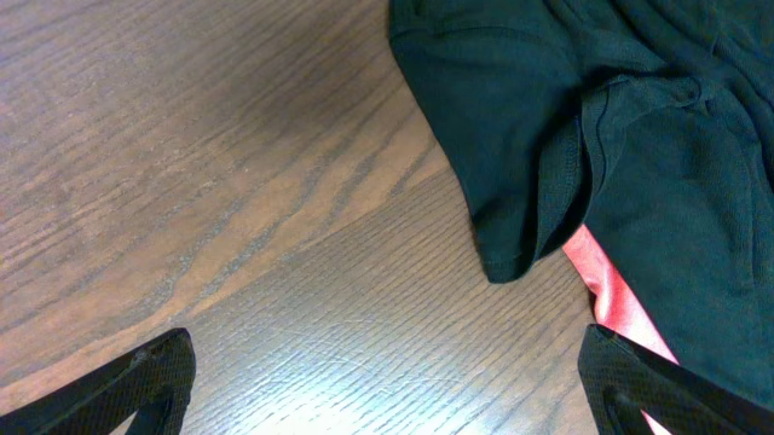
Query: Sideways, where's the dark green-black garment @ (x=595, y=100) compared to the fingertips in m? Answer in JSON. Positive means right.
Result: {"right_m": 0.127}
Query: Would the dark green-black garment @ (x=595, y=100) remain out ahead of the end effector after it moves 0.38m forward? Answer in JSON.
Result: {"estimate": false}
